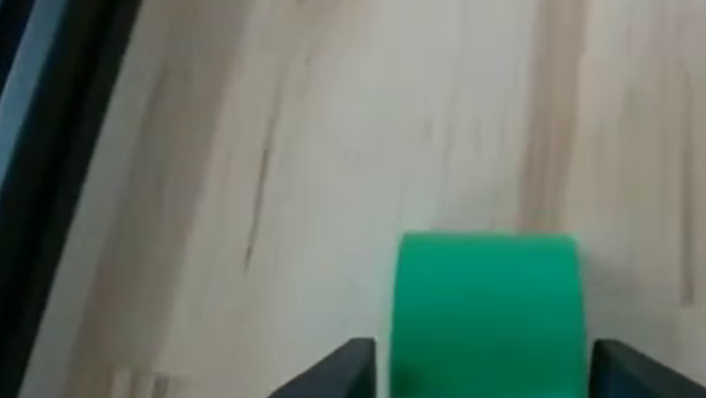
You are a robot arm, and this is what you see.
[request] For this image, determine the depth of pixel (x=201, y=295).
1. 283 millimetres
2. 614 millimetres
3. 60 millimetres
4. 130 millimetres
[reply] 4
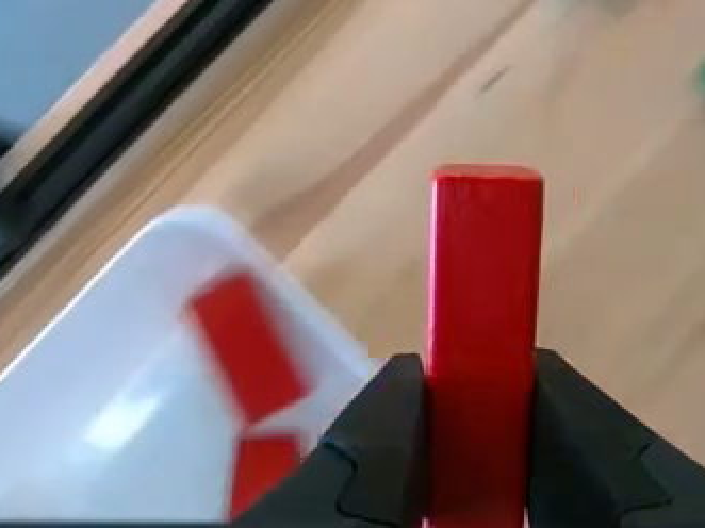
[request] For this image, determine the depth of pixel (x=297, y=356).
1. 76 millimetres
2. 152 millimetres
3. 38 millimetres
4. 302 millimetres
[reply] 4
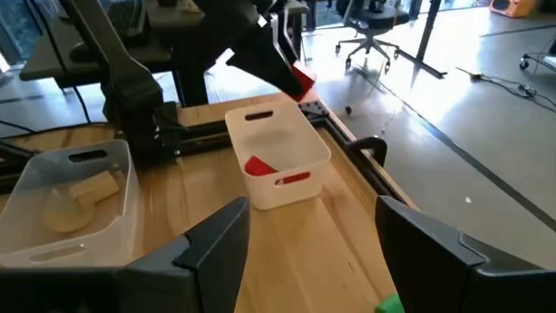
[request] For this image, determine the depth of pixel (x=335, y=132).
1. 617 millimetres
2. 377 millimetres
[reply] 1
